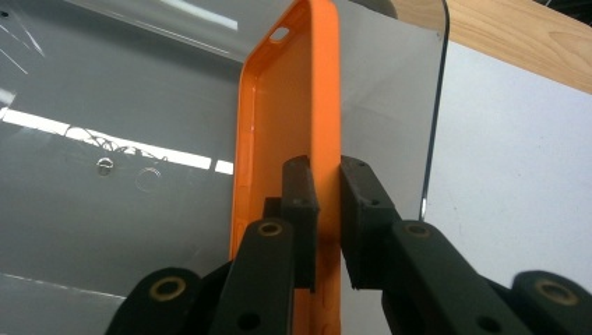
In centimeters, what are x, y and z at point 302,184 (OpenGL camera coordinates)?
(0.2, -0.5, -8.5)

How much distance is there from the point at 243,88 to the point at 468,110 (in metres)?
0.162

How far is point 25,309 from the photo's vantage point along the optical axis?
136 millimetres

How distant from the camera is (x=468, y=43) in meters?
0.260

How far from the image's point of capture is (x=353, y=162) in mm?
98

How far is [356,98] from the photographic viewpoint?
0.199 m

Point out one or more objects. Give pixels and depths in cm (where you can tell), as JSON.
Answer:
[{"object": "tray", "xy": [105, 105], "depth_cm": 16.0}, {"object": "orange phone case", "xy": [307, 105]}]

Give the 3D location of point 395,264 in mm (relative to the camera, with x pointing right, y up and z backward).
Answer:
(22, -22, -67)

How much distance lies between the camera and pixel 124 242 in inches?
5.93

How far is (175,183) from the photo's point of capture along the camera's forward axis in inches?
6.36

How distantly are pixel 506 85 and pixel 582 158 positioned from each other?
8.5cm

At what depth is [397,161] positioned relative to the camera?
198 mm

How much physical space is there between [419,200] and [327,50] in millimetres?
132

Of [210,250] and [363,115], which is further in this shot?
[363,115]

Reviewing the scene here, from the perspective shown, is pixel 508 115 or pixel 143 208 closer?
pixel 143 208

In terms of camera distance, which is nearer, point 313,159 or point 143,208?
point 313,159

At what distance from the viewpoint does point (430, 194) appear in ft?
0.655
